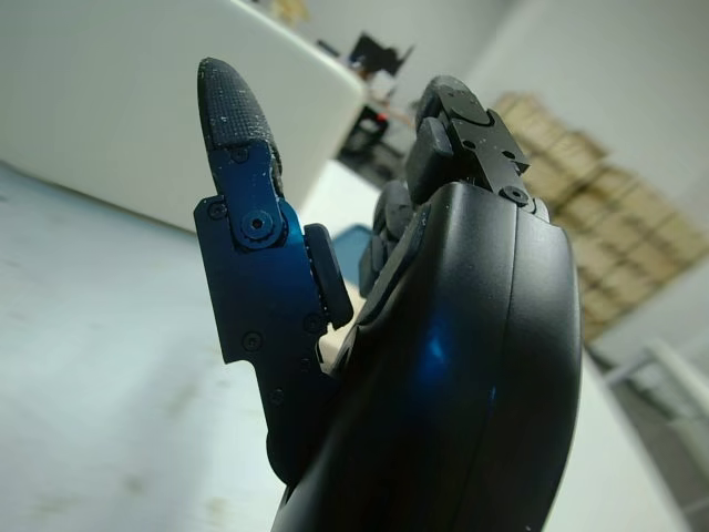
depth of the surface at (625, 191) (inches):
121.4
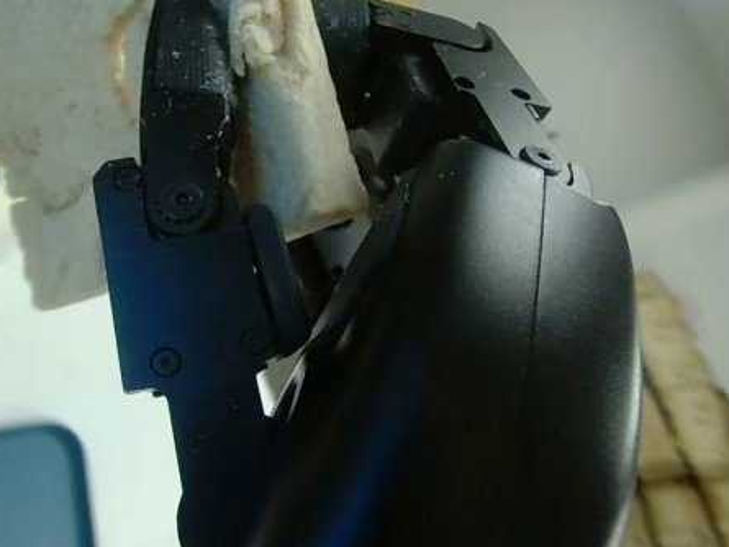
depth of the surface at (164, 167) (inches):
2.8
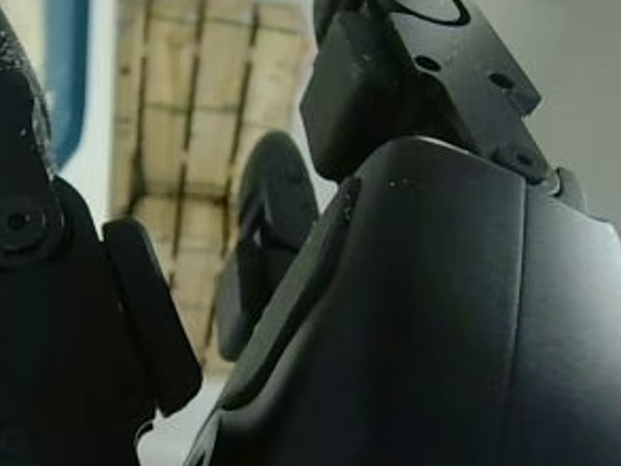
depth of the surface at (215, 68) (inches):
160.0
